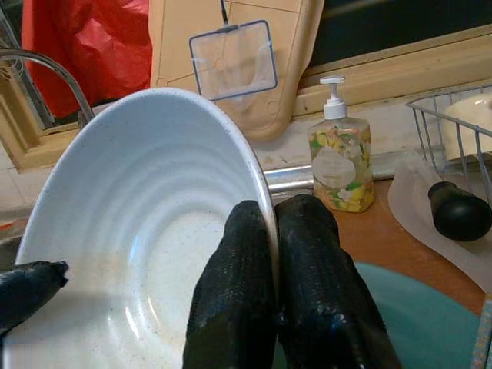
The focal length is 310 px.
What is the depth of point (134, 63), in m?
0.601
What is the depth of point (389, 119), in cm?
49.8
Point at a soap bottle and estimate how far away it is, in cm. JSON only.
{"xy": [340, 138], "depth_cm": 40.0}
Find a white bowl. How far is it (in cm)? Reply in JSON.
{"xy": [135, 203], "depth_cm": 18.5}
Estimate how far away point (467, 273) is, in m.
0.264
